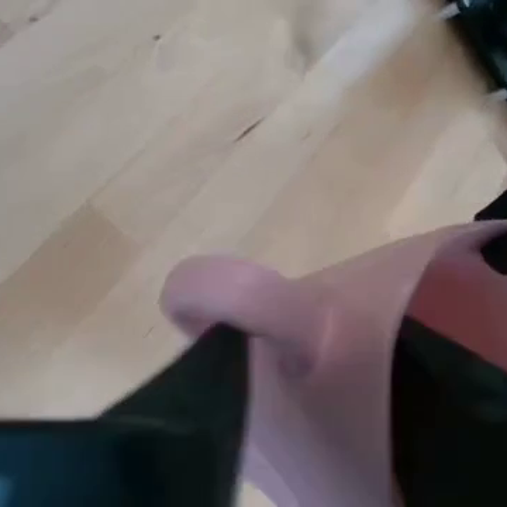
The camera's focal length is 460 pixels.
Question: In the gripper frame, how far must I translate up or down so I'm aligned with the pink mug seen at (321,318), in cm?
Answer: Up 0.7cm

